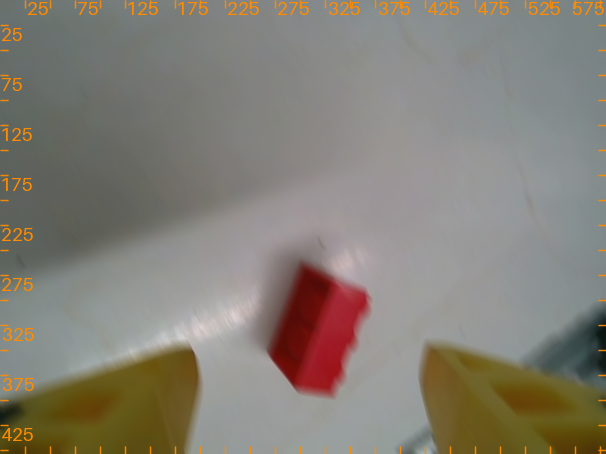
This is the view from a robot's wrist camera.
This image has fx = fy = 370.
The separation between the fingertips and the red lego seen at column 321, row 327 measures 61 mm.
